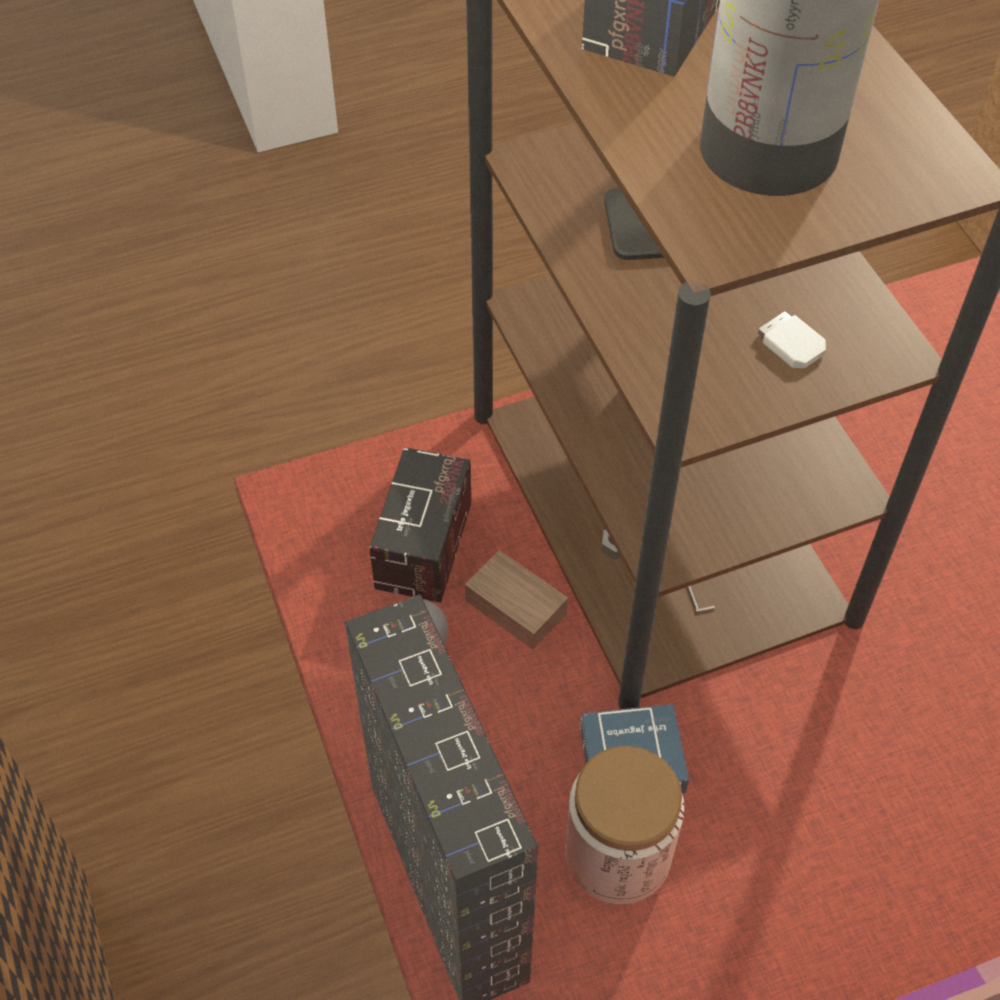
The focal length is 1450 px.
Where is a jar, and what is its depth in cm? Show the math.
Location: (623, 824)
Edge pixels: (568, 811), (677, 838)
Span in the image = √((677 − 568)² + (838 − 811)²) = 112 px
Actual span ≈ 8.4 cm
Depth = focal length × actual span / span in the image = 1450 × 8.4 / 112 = 108.8 cm
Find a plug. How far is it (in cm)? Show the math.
Location: (793, 340)
Edge pixels: (770, 321), (815, 359)
Span in the image = √((815 − 770)² + (359 − 321)²) = 59 px
Actual span ≈ 4.4 cm
Depth = focal length × actual span / span in the image = 1450 × 4.4 / 59 = 108.1 cm
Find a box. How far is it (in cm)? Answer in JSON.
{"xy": [445, 800], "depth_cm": 92.1}
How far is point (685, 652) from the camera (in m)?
1.287
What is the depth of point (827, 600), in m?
1.318
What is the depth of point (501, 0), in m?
1.010
